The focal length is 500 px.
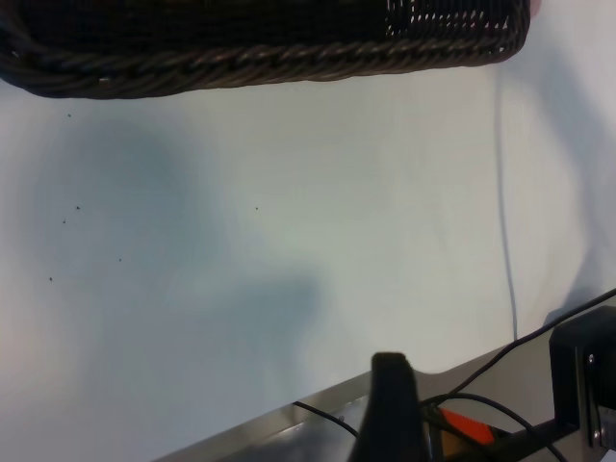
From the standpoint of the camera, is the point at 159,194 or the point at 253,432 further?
the point at 253,432

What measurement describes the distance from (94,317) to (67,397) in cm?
3.6

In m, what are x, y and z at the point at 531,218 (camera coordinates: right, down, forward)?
(0.158, 0.000, 0.364)

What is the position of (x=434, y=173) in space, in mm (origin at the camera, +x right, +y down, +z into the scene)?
(75, -28, 312)

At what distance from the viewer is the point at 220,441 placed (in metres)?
0.335

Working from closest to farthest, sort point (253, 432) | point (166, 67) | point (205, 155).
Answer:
point (166, 67), point (205, 155), point (253, 432)

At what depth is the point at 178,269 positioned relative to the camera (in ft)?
0.769

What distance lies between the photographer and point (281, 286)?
0.264 metres

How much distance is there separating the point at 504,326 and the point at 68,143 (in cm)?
30.1

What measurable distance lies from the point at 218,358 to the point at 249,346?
0.017 m

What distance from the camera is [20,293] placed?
7.97 inches

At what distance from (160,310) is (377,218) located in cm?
13.2

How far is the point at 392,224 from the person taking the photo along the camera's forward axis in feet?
0.979

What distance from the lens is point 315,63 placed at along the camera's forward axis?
0.212 meters

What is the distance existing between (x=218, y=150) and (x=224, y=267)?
0.187 feet

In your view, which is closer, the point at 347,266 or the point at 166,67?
the point at 166,67

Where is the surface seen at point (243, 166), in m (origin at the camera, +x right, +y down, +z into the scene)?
(-0.035, -0.026, 0.247)

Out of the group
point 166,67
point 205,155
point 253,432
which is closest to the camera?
point 166,67

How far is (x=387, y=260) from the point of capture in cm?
29.9

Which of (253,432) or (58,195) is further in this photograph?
(253,432)

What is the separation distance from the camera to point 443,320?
0.326 m

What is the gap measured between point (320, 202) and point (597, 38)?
0.276 meters

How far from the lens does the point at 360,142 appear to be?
28.2 centimetres
